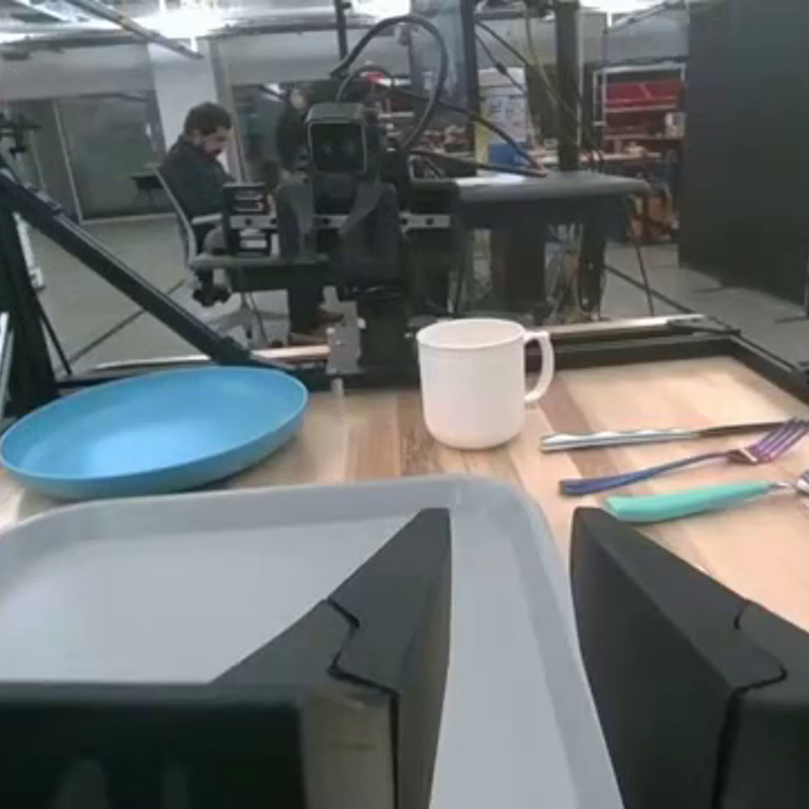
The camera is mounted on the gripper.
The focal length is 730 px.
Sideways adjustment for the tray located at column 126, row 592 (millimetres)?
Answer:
197 millimetres left, roughly.
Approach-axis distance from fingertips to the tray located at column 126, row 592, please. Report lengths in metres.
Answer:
It's 0.271 metres.
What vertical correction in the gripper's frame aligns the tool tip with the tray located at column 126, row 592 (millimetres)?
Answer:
Shift 197 millimetres down.
